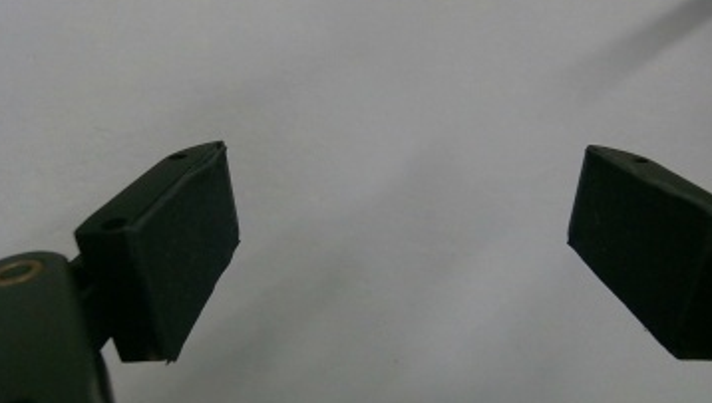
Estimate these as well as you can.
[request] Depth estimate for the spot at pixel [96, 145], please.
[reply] It's about 159 mm away.
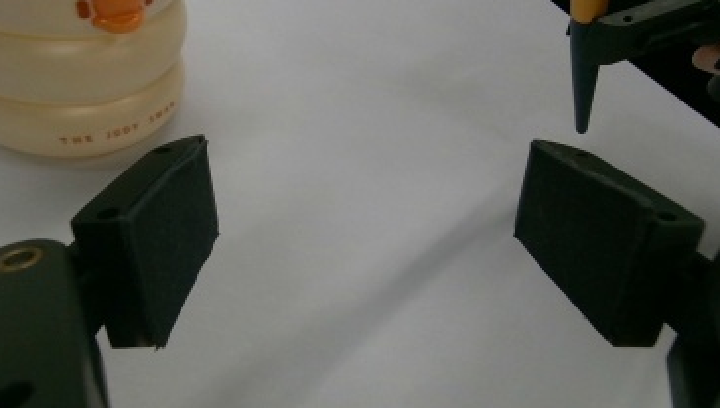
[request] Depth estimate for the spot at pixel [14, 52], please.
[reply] It's about 141 mm away.
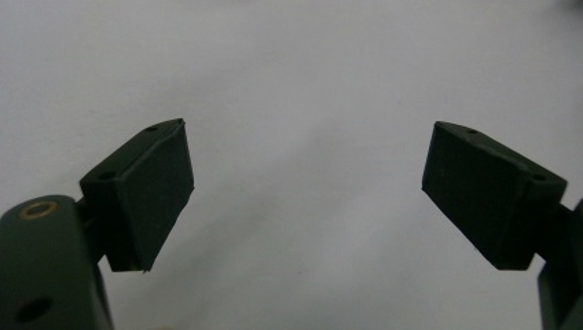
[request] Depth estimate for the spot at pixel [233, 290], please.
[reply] It's about 132 mm away.
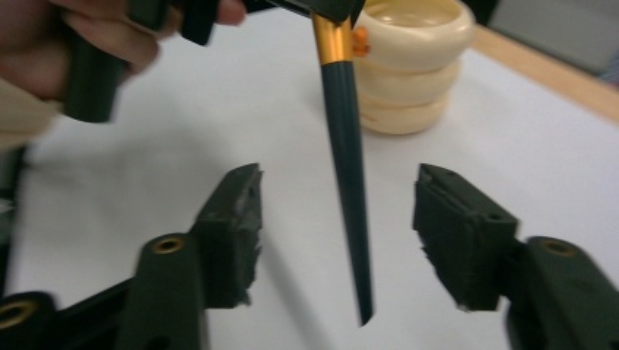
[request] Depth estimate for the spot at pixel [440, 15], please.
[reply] It's about 270 mm away.
